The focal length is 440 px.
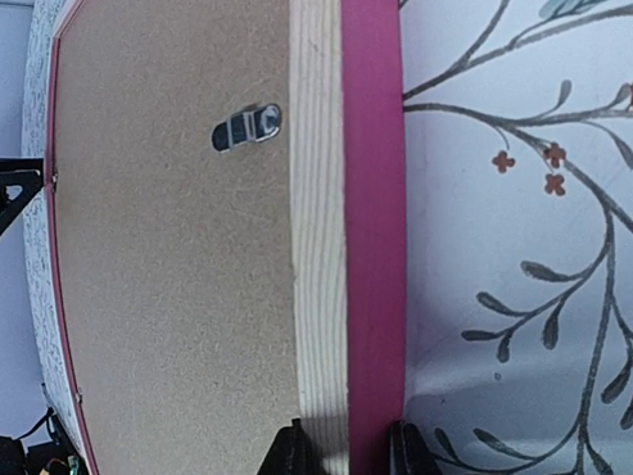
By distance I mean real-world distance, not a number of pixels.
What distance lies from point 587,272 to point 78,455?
64.8 cm

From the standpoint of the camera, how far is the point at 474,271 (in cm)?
8.0

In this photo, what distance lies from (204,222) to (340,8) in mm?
87

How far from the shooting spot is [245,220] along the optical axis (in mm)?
125

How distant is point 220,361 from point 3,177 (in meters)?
0.255

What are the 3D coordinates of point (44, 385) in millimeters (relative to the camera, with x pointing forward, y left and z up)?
(701, 524, -285)

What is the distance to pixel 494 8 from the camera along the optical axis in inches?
2.78

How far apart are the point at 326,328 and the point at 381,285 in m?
0.014

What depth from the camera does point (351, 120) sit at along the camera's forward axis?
7.9 cm

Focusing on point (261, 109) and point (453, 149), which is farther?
point (261, 109)

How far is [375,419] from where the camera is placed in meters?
0.087

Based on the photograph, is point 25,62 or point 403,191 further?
point 25,62

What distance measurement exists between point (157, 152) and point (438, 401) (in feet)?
0.458

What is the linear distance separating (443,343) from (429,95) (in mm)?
51

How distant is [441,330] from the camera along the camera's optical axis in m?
0.087

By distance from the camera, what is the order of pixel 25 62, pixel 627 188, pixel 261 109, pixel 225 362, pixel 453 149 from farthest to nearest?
pixel 25 62, pixel 225 362, pixel 261 109, pixel 453 149, pixel 627 188

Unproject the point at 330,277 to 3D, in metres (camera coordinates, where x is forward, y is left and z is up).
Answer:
(0.082, -0.003, -0.008)

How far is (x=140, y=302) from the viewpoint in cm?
19.3

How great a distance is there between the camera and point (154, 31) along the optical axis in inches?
6.60

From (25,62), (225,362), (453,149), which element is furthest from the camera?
(25,62)

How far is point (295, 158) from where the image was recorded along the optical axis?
8.6 centimetres

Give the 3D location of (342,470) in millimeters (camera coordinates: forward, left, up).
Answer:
(84, -5, -49)
